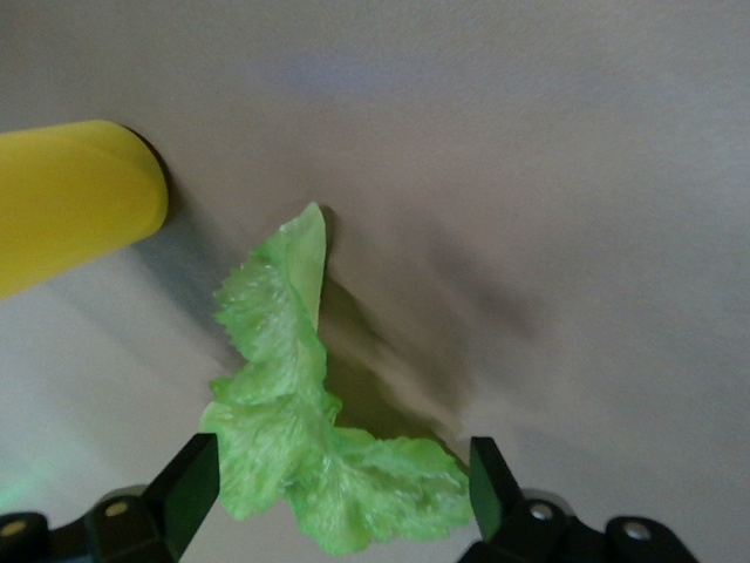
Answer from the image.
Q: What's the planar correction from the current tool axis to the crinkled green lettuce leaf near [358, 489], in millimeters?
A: Move 2 mm to the right and 34 mm down.
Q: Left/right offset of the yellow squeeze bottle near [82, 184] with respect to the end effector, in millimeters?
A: That's 85 mm to the left.
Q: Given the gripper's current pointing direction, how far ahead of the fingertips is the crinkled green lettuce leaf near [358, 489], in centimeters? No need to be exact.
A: About 3 cm.
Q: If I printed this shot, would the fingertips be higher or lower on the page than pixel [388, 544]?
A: In the shot, the fingertips appear higher than pixel [388, 544].
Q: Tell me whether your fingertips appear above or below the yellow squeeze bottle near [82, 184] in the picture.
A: In the picture, the fingertips are below the yellow squeeze bottle near [82, 184].
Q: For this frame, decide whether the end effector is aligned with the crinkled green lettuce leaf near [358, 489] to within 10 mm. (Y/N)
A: N
